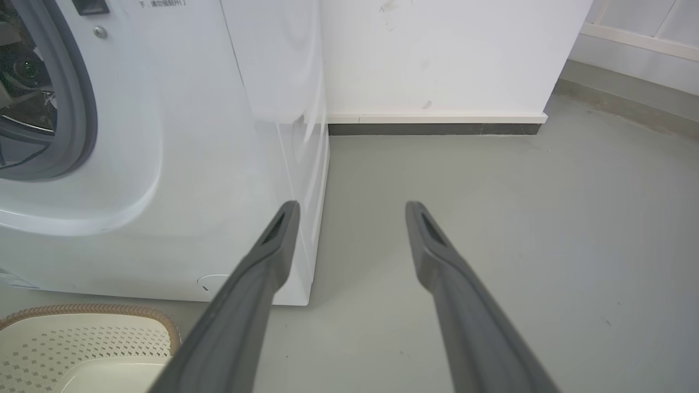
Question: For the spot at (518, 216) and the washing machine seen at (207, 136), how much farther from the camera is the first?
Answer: about 416 mm

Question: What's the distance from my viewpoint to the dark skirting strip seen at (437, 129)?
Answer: about 869 mm

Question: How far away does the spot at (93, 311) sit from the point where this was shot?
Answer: about 344 mm

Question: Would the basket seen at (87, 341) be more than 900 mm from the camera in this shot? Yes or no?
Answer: no

